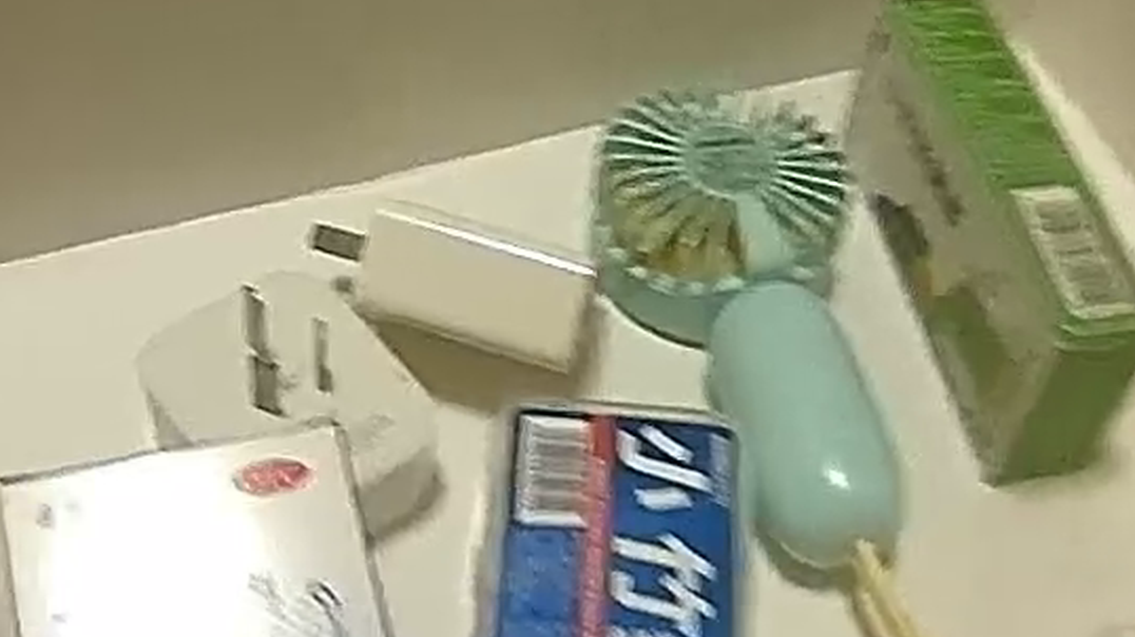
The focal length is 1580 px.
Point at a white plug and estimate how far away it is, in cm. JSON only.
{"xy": [275, 351], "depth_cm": 34.0}
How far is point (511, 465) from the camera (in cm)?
32.5
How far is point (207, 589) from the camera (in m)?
0.272
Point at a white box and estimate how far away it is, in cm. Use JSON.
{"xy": [87, 85], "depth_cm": 35.6}
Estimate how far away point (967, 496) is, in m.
0.356
